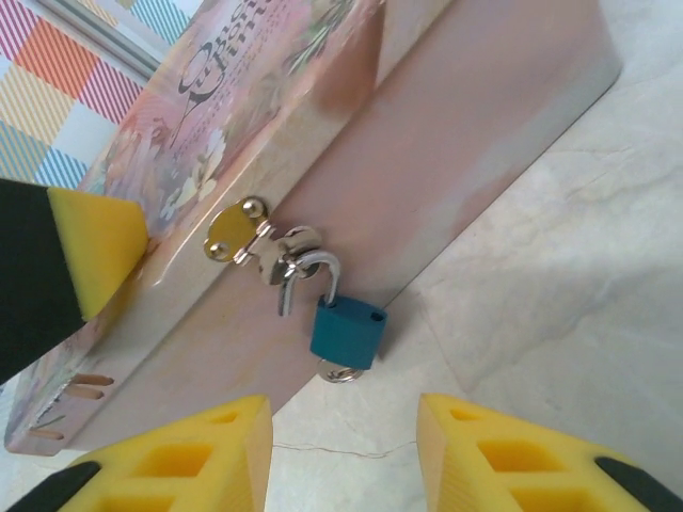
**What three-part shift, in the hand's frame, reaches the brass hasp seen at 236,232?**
Left 3.0 centimeters, up 2.7 centimeters and forward 4.0 centimeters.

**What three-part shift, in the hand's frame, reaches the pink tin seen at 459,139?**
Right 3.7 centimeters, up 4.8 centimeters and forward 6.6 centimeters.

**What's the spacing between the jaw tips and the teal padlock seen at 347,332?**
5.2 centimeters.

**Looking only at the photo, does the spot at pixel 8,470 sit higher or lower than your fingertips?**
Lower.

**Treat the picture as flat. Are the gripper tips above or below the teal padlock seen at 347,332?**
Below.

